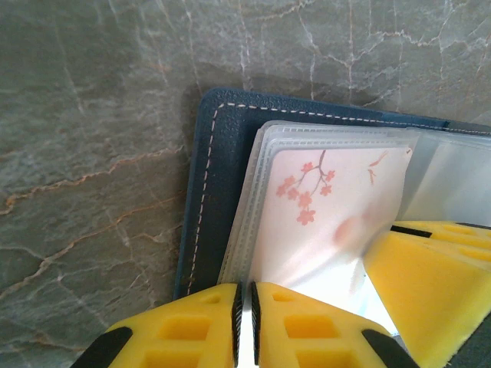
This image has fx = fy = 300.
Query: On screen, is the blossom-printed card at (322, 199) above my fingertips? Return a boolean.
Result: True.
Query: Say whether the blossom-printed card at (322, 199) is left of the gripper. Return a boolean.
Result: false
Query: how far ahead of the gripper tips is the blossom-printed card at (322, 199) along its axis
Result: 0.9 centimetres more.
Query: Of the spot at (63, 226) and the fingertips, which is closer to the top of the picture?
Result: The spot at (63, 226) is closer to the top edge than the fingertips.
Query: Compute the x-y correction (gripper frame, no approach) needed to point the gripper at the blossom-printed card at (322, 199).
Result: The gripper should go 2.2 centimetres to the right and 3.0 centimetres up.
